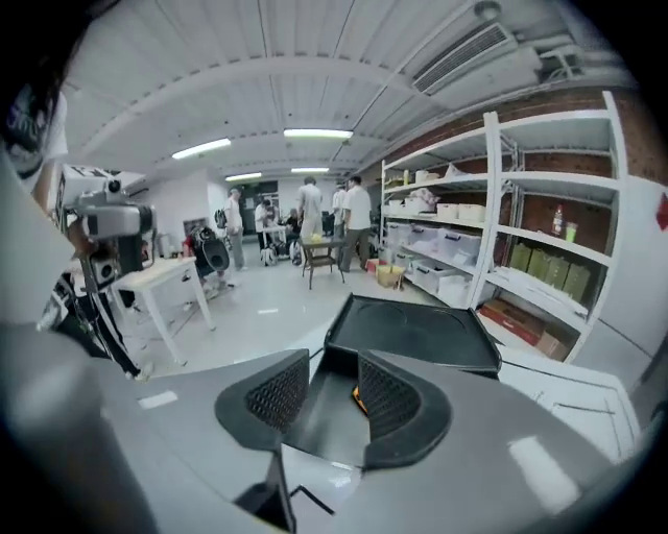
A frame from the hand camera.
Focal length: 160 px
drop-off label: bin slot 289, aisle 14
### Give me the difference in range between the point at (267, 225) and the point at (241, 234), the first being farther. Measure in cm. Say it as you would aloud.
ninety-nine centimetres

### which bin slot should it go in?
Bin slot 289

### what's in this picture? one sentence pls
A wrist-camera view of a bright workshop, with dark gripper jaws in front, white storage shelves on the right and several people standing in the background.

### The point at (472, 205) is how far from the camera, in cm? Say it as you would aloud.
one hundred twelve centimetres

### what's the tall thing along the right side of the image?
It's a white shelving unit holding bins, boxes and other items.

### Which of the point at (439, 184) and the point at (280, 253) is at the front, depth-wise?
the point at (439, 184)

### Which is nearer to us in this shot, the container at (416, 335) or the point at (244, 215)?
the container at (416, 335)

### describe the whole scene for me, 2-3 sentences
The view is a fisheye shot of an indoor workspace with a white ceiling, strip lights and a glossy pale floor. Gripper jaws fill the foreground with a black tray-like surface just beyond them, and loaded white shelves stand against a brick wall on the right. A white table and some equipment are on the left, and a group of people is gathered toward the back.

